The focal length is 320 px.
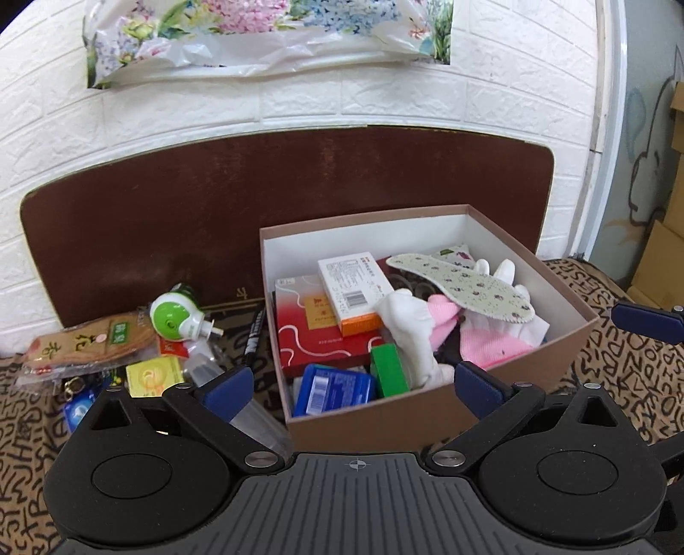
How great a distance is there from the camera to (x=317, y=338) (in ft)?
1.039

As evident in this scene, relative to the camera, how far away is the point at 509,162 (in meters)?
0.443

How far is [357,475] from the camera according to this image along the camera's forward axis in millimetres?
56

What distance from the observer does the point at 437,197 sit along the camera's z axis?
44.2cm

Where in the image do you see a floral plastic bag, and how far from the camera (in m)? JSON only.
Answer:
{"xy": [265, 38], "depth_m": 0.257}

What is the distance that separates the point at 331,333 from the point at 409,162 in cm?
25.0

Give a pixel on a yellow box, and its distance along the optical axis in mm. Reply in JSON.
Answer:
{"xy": [154, 376], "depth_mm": 291}

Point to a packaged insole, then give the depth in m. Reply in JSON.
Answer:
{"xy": [89, 341], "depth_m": 0.293}

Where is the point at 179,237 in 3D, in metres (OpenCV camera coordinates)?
(-0.225, -0.069, 0.361)

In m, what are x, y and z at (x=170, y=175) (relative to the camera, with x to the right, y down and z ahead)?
(-0.221, -0.138, 0.316)

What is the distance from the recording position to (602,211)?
61.4 cm

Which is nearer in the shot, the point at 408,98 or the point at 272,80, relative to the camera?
the point at 272,80

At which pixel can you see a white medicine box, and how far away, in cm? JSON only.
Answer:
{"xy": [354, 286], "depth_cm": 34.6}

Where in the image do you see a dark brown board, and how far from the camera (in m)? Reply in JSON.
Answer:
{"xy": [278, 192], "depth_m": 0.373}

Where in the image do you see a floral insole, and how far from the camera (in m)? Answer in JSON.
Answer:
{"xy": [465, 286], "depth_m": 0.327}

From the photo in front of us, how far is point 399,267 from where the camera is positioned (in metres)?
0.377

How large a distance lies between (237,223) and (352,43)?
0.269m

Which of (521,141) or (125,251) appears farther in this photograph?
(521,141)

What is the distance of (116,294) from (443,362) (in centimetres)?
44.0

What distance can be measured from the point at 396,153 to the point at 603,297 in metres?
0.460

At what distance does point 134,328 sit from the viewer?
0.327 metres

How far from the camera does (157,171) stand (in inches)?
12.12

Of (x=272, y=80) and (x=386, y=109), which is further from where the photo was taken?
(x=386, y=109)
